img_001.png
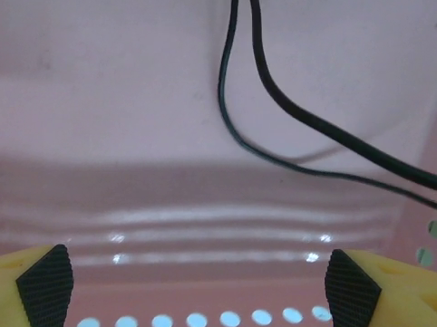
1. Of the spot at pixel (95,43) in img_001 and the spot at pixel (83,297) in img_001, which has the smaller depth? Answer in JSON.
{"estimate": "spot at pixel (95,43) in img_001"}
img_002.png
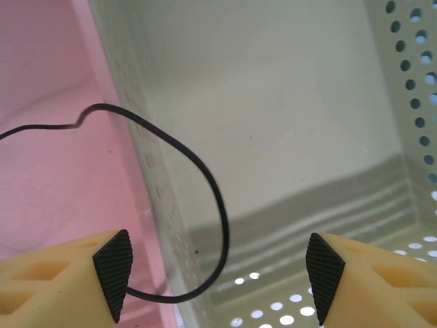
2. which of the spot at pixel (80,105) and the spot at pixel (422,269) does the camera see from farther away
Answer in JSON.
{"estimate": "spot at pixel (80,105)"}
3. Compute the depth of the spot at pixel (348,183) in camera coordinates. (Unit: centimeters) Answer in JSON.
{"estimate_cm": 21.1}
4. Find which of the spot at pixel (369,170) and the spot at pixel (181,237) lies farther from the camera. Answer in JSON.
{"estimate": "spot at pixel (369,170)"}
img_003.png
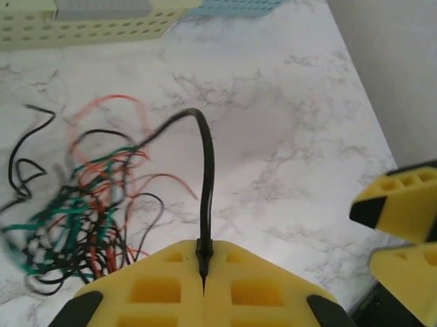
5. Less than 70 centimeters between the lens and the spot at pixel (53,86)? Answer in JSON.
{"estimate": true}
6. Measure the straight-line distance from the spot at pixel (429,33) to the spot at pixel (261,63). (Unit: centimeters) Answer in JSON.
{"estimate_cm": 34.7}
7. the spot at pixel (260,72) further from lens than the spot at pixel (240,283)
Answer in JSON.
{"estimate": true}
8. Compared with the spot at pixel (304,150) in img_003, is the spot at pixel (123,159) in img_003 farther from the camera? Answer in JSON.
{"estimate": false}
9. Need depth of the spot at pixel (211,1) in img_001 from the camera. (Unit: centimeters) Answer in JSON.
{"estimate_cm": 12.1}
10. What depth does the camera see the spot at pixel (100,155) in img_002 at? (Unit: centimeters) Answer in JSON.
{"estimate_cm": 17.5}
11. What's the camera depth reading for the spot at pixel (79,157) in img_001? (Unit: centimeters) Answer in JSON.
{"estimate_cm": 13.1}
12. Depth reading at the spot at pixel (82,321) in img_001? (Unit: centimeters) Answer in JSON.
{"estimate_cm": 13.7}
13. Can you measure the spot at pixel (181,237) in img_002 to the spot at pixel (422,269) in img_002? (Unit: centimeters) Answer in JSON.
{"estimate_cm": 11.5}
